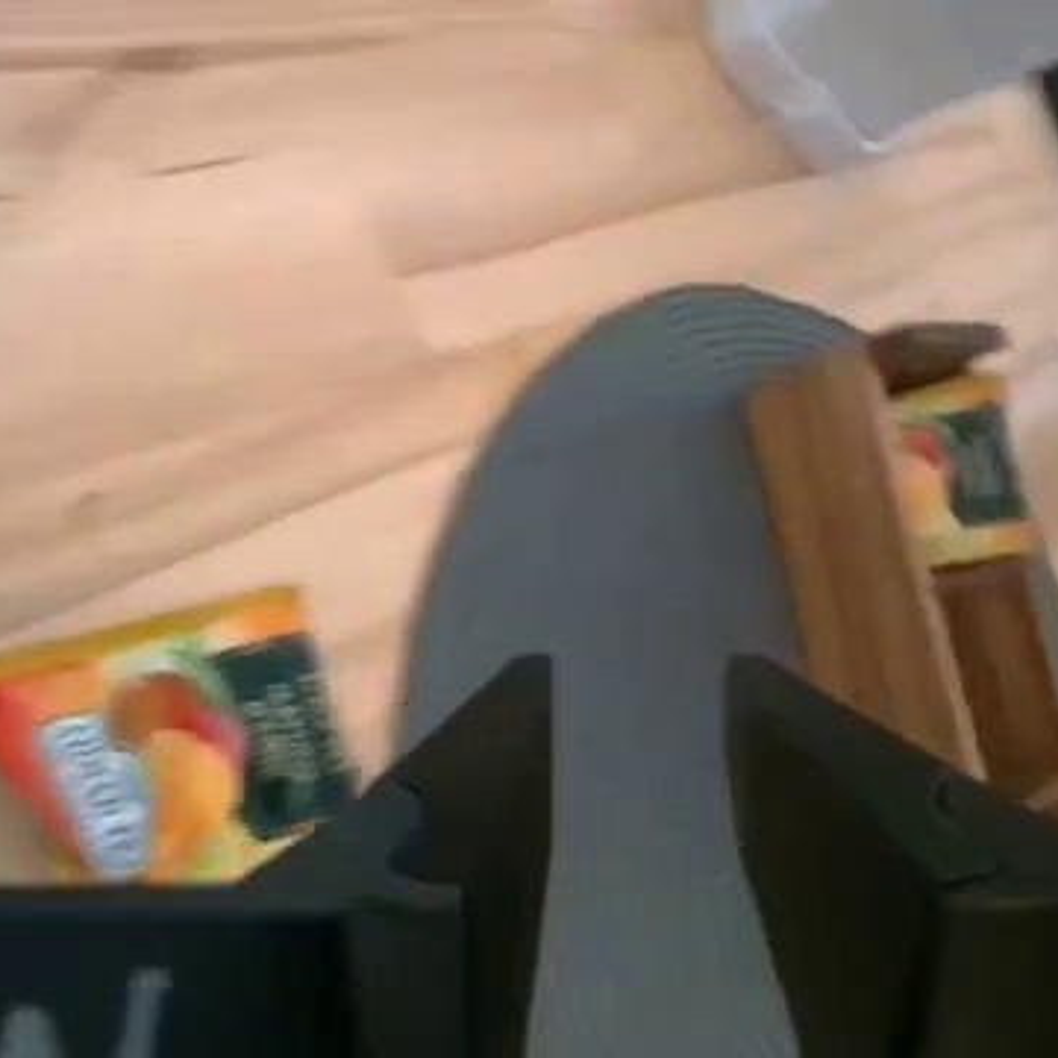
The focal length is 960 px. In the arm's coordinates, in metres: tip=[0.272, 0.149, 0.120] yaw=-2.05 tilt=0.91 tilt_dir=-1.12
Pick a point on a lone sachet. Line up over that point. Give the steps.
Lone sachet: at (154, 771)
Where the gripper would land: (256, 780)
Offset right in the image ≈ -0.022 m
Offset up in the image ≈ 0.000 m
Image right, in the arm's axes = (cos(yaw), sin(yaw)) = (cos(-2.05), sin(-2.05)) = (-0.461, -0.887)
Image up, in the arm's axes = (-sin(yaw), cos(yaw)) = (0.887, -0.461)
Move = offset right × image right + offset up × image up = -0.022 × (-0.461, -0.887) + 0.000 × (0.887, -0.461) = (0.010, 0.020) m
Target = tip + move = (0.272, 0.149) + (0.010, 0.020) = (0.282, 0.169) m
Distance to move = √(0.010² + 0.020²) = 0.022 m
Already lined up (within 0.02 m)? 0.022 ≥ 0.02, so no
